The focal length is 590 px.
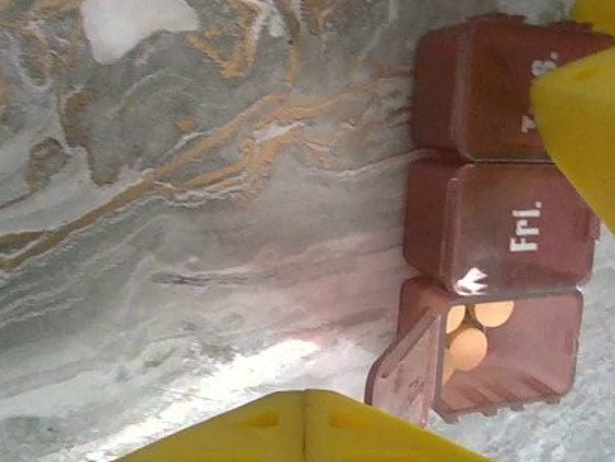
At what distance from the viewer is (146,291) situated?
0.124 meters

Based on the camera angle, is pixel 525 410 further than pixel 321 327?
Yes

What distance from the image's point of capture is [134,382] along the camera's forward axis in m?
0.127

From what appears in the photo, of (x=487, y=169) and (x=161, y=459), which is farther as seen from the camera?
(x=487, y=169)

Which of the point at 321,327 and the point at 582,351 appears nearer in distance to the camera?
the point at 321,327

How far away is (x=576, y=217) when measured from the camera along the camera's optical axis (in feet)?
0.429

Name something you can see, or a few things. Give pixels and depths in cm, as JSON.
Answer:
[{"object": "marble table", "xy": [33, 215], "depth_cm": 11.3}, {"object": "containers", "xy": [499, 224], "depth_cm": 12.4}]

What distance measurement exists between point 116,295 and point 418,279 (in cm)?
6.9

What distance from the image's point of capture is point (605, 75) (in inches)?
3.83

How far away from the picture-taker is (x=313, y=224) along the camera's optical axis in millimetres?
134

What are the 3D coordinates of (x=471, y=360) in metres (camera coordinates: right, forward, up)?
(0.038, 0.138, -0.030)

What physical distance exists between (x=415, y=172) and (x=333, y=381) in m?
0.054

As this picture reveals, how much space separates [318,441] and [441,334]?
58 mm

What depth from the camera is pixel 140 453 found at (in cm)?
7.2

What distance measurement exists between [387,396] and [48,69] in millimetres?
89

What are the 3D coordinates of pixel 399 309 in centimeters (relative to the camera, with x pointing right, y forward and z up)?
(2.2, 14.6, -1.9)

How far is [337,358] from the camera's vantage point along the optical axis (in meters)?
0.143

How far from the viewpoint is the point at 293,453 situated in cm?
7.2
